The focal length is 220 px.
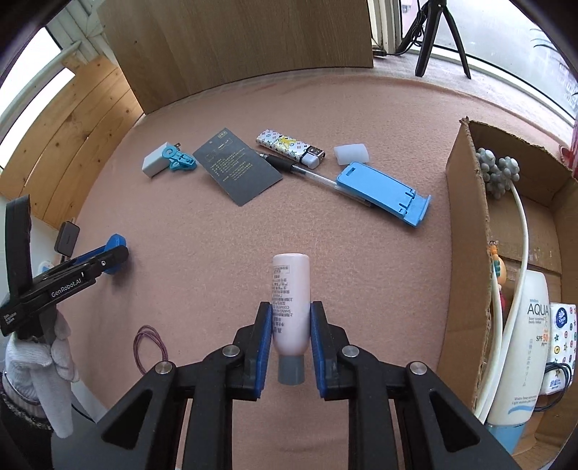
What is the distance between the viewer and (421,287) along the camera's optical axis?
0.461 feet

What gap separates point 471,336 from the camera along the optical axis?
79mm

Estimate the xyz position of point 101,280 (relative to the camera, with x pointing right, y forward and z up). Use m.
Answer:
(-0.266, 0.229, -0.042)

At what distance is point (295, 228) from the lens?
182 mm

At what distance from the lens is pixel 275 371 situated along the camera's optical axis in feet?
0.471

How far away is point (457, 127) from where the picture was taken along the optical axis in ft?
0.594

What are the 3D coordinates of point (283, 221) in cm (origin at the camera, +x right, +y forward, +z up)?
(-0.5, 18.7, 2.5)

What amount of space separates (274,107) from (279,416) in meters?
0.342

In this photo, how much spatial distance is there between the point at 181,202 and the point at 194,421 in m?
0.234

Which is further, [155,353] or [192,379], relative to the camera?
[155,353]

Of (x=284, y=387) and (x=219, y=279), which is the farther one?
(x=219, y=279)

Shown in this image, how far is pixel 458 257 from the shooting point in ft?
0.406

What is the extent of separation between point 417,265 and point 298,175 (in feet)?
0.431

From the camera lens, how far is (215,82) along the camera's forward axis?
0.341m

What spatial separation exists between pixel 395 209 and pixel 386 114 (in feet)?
0.479

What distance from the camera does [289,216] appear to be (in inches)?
7.38

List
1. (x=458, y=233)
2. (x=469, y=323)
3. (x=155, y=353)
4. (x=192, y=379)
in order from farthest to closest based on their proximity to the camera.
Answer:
(x=155, y=353) > (x=458, y=233) > (x=469, y=323) > (x=192, y=379)

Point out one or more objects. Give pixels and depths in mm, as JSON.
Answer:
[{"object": "bench", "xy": [216, 234], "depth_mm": 199}, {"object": "cardboard box", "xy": [466, 253], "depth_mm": 110}, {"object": "pink bottle", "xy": [290, 300], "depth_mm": 107}]
